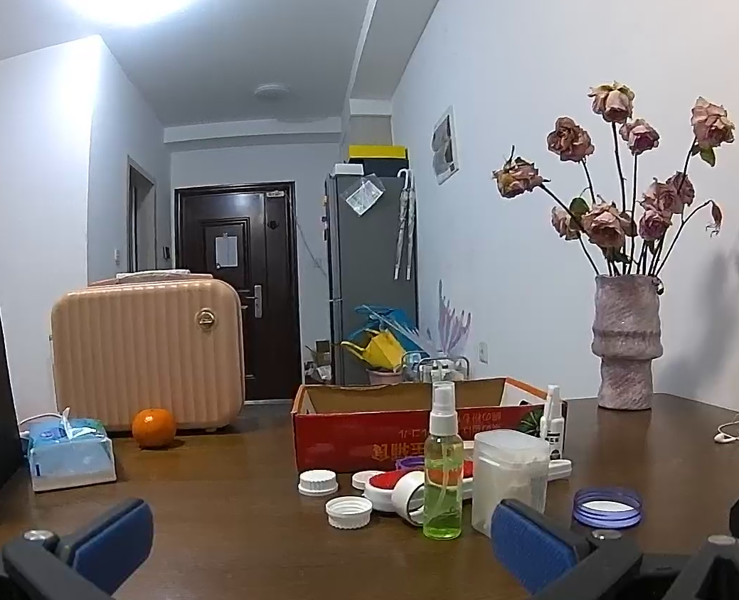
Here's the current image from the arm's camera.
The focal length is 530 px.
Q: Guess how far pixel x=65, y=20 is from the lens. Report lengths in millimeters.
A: roughly 2484 millimeters
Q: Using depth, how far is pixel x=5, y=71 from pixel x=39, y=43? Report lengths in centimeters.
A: roughly 29.8 centimeters
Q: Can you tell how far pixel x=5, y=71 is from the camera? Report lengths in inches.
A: roughly 103.9 inches
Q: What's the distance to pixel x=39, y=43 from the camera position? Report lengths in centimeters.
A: roughly 263.5 centimeters
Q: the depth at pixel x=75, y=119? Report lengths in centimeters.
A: roughly 271.8 centimeters
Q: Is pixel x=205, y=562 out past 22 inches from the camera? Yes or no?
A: no
